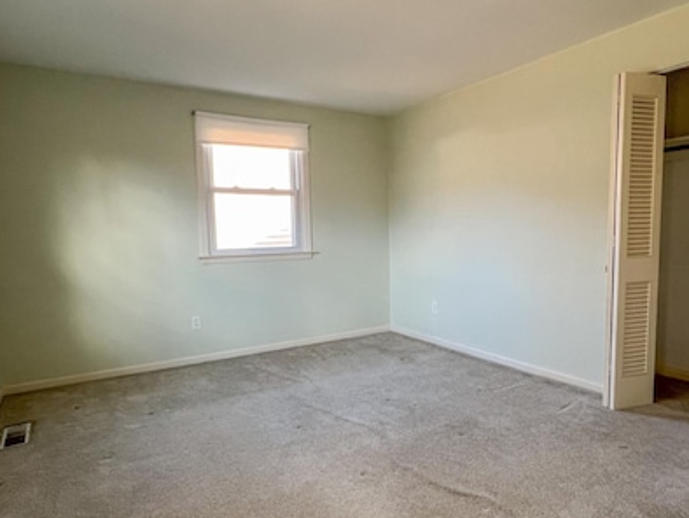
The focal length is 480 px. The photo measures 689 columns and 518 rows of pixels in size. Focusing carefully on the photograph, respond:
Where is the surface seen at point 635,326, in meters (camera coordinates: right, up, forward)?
(1.95, -0.45, 3.04)

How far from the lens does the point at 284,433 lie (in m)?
2.90

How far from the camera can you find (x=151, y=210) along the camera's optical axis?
14.0ft

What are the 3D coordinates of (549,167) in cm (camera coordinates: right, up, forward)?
(160, 70, 361)

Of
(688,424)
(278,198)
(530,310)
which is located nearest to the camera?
(688,424)

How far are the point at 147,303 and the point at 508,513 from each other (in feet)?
11.2

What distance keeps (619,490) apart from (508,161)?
2664mm

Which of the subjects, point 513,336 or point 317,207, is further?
point 317,207

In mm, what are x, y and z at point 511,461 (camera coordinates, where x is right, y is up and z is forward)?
(884, -1065, 2414)

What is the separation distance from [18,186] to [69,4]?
165 cm

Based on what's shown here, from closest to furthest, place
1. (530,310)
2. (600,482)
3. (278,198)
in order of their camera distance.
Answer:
(600,482), (530,310), (278,198)

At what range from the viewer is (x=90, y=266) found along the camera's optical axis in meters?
4.06

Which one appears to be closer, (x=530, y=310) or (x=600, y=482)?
(x=600, y=482)

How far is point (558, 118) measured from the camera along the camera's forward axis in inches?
139

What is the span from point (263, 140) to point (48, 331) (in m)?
2.46

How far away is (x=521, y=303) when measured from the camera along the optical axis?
390 cm

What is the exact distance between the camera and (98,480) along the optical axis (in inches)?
95.4

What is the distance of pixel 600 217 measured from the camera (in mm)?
3289

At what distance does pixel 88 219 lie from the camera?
13.3 ft

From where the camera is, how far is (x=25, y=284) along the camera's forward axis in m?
3.87

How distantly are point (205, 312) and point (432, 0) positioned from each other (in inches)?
127

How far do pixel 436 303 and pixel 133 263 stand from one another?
9.43ft

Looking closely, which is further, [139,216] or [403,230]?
[403,230]
